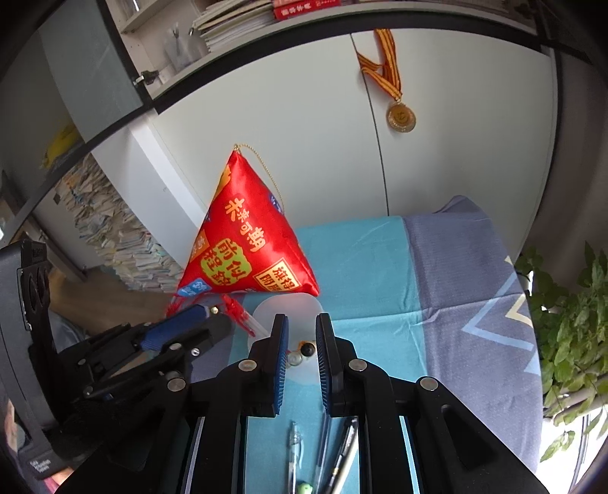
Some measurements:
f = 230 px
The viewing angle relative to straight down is 47°.
